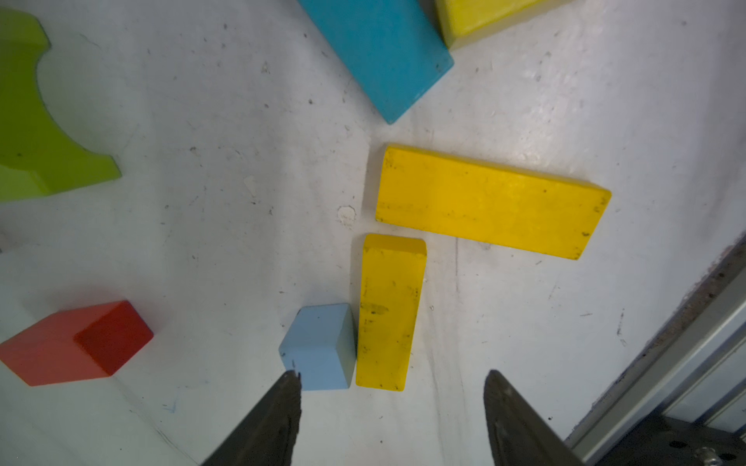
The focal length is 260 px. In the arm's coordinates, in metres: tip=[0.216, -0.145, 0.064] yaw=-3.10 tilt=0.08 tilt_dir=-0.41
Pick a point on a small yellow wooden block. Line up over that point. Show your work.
Small yellow wooden block: pixel (394, 258)
Spot straight below the gripper: (390, 308)
Error right in the image ≈ 0.002 m
Error up in the image ≈ 0.027 m
Image right, in the arm's axes = (cos(yaw), sin(yaw)) = (cos(-3.10), sin(-3.10)) = (-0.999, -0.042)
Image up, in the arm's axes = (-sin(yaw), cos(yaw)) = (0.042, -0.999)
Move = error right × image right + error up × image up = 0.002 × (-0.999, -0.042) + 0.027 × (0.042, -0.999) = (-0.001, -0.027) m
Goal = tip + move = (0.216, -0.145) + (-0.001, -0.027) = (0.215, -0.172) m
Distance to move = √((-0.001)² + (-0.027)²) = 0.027 m
Lined up to begin with (within 0.02 m)? 0.027 ≥ 0.02, so no
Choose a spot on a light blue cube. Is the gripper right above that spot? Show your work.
Light blue cube: pixel (317, 346)
Spot straight below the gripper: (390, 308)
Error right in the image ≈ -0.034 m
Error up in the image ≈ -0.012 m
Image right, in the arm's axes = (cos(yaw), sin(yaw)) = (cos(-3.10), sin(-3.10)) = (-0.999, -0.042)
Image up, in the arm's axes = (-sin(yaw), cos(yaw)) = (0.042, -0.999)
Move = error right × image right + error up × image up = -0.034 × (-0.999, -0.042) + (-0.012) × (0.042, -0.999) = (0.033, 0.013) m
Goal = tip + move = (0.216, -0.145) + (0.033, 0.013) = (0.249, -0.132) m
Distance to move = √(0.033² + 0.013²) = 0.035 m
Lined up (within 0.02 m)? 0.035 ≥ 0.02, so no
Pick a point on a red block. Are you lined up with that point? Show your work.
Red block: pixel (79, 345)
Spot straight below the gripper: (390, 308)
Error right in the image ≈ -0.160 m
Error up in the image ≈ -0.019 m
Image right, in the arm's axes = (cos(yaw), sin(yaw)) = (cos(-3.10), sin(-3.10)) = (-0.999, -0.042)
Image up, in the arm's axes = (-sin(yaw), cos(yaw)) = (0.042, -0.999)
Move = error right × image right + error up × image up = -0.160 × (-0.999, -0.042) + (-0.019) × (0.042, -0.999) = (0.159, 0.026) m
Goal = tip + move = (0.216, -0.145) + (0.159, 0.026) = (0.375, -0.119) m
Distance to move = √(0.159² + 0.026²) = 0.161 m
Lined up (within 0.02 m)? 0.161 ≥ 0.02, so no
